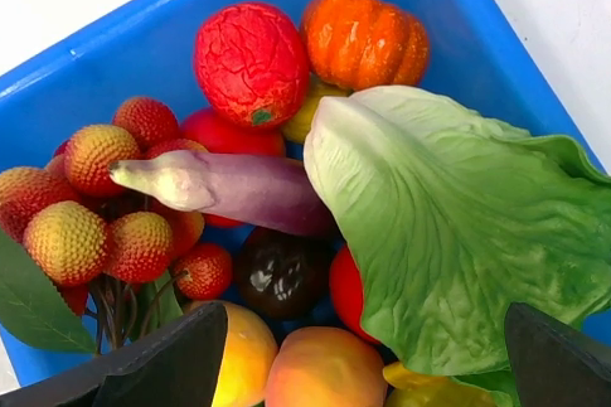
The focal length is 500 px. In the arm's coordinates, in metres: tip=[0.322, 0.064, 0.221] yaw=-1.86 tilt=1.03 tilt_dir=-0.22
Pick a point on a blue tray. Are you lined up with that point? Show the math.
Blue tray: at (135, 51)
Going straight down, the gripper lands at: (382, 318)
Gap right in the picture ≈ -0.143 m
Gap up in the picture ≈ 0.155 m
Picture right, in the arm's axes = (cos(yaw), sin(yaw)) = (cos(-1.86), sin(-1.86)) = (-0.285, -0.958)
Picture up, in the arm's axes = (-sin(yaw), cos(yaw)) = (0.958, -0.285)
Move = gap right · picture right + gap up · picture up = -0.143 · (-0.285, -0.958) + 0.155 · (0.958, -0.285) = (0.189, 0.093) m
Goal = tip + move = (0.322, 0.064) + (0.189, 0.093) = (0.511, 0.157) m
Length of the move = √(0.189² + 0.093²) = 0.211 m
Lined up (within 0.02 m)? 0.211 ≥ 0.02, so no
